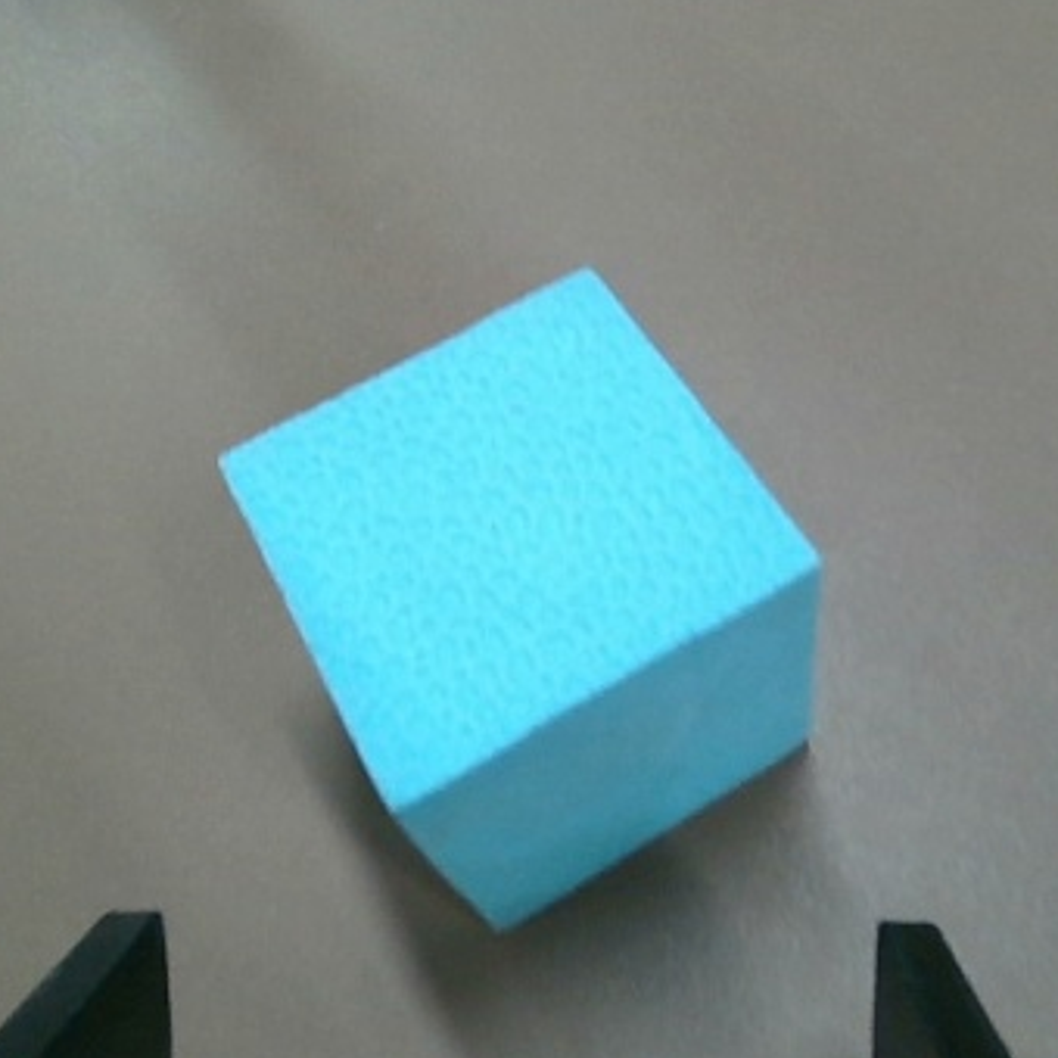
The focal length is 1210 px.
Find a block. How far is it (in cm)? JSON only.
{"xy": [552, 595], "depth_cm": 14.7}
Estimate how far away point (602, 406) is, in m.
0.161
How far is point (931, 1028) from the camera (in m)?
0.122
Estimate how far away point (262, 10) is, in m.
0.311
